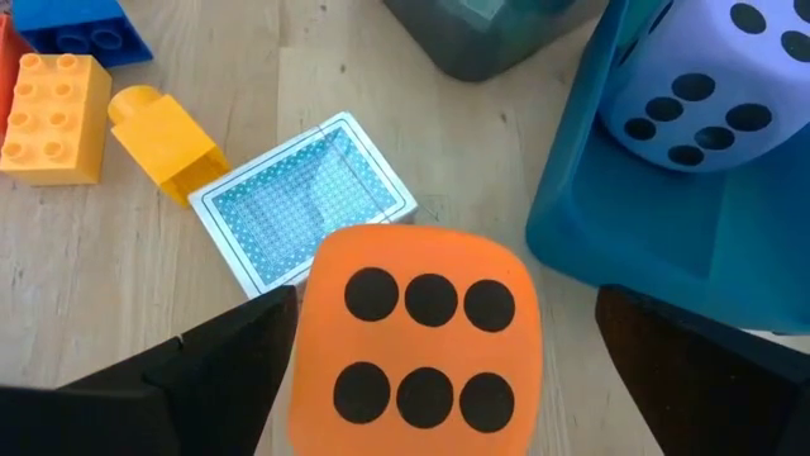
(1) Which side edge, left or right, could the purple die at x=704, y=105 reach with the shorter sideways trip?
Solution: Right
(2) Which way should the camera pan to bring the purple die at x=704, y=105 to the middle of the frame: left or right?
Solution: Right
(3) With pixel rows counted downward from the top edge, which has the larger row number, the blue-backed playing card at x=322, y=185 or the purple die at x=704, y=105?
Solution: The blue-backed playing card
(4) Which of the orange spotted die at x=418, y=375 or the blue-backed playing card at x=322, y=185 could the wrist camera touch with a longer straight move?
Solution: The blue-backed playing card
